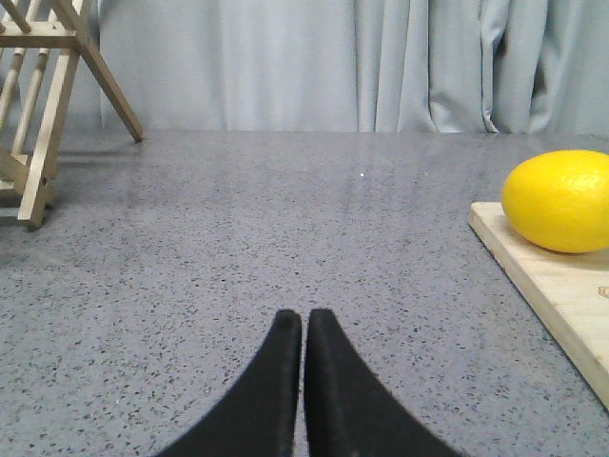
Input: how should the end effector move to reach the wooden rack at [60, 86], relative to itself
Give it in cm.
Output: left by 20.9, up by 2.8, forward by 33.2
Input: Estimate the camera's range to the wooden cutting board at [547, 287]. Give it in cm.
Output: 27.1
Input: How far is the wooden cutting board at [547, 287] laterally from where the fingertips are? Give it in cm.
Output: right by 14.1
